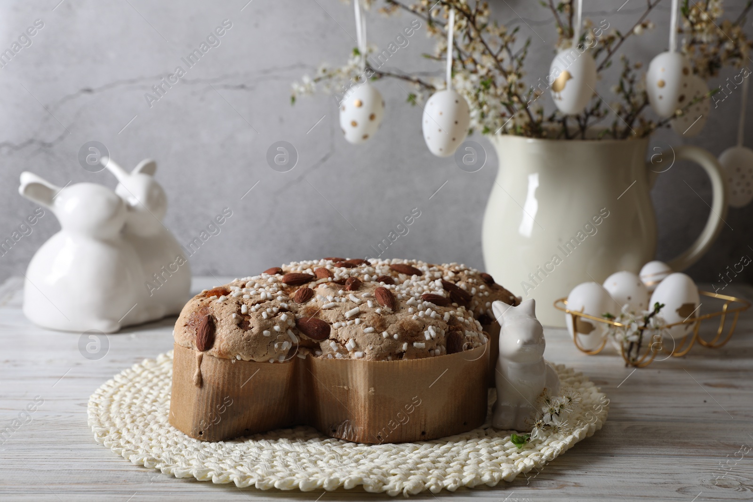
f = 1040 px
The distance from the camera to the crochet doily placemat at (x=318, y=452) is 73 cm.
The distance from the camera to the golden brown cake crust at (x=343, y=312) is 75 cm.
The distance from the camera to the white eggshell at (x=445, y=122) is 89 cm.
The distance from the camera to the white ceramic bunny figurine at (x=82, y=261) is 96 cm.
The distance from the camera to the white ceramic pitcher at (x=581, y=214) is 96 cm.
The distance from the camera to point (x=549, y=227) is 97 cm.
